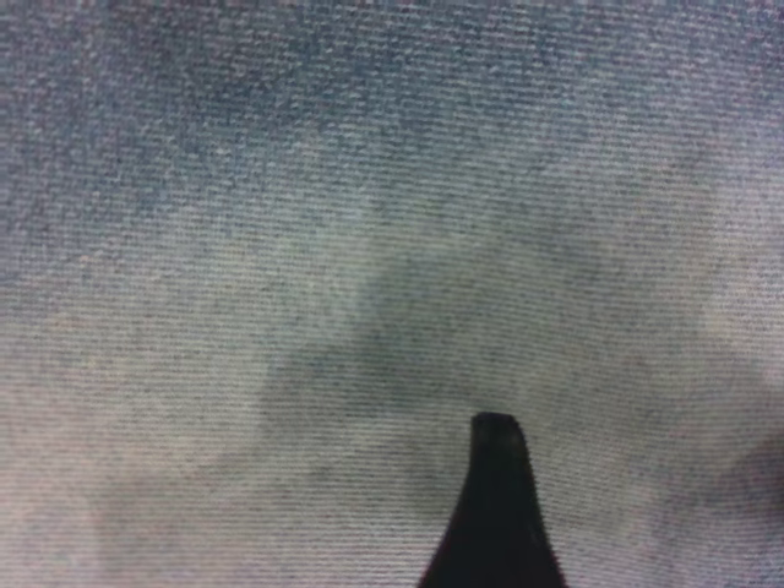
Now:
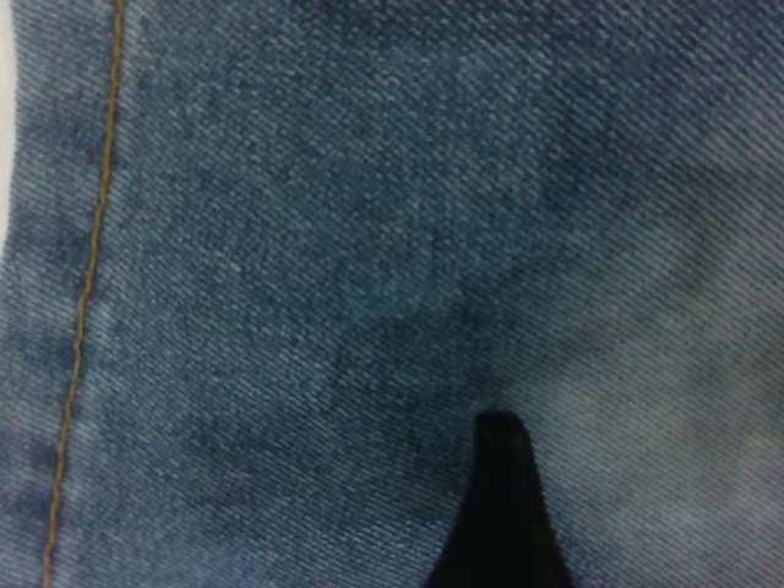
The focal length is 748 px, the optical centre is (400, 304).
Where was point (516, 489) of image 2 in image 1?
on the gripper
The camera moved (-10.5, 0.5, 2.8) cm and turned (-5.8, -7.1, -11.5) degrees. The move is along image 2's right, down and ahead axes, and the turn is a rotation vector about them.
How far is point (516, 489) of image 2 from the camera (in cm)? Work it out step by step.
Match in image 1: it moves with the camera, so can't triangulate
Estimated depth ≈ 10.0 cm
